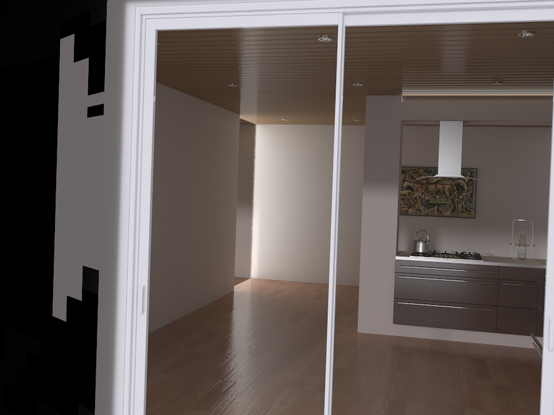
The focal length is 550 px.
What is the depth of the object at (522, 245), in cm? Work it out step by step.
Edge pixels: (521, 231), (521, 259)
True size ≈ 32.0 cm
Size in pixels = 259 − 231 = 28 px
Distance from the camera = focal length × true size / size in pixels = 550 × 32.0 / 28 = 628.6 cm
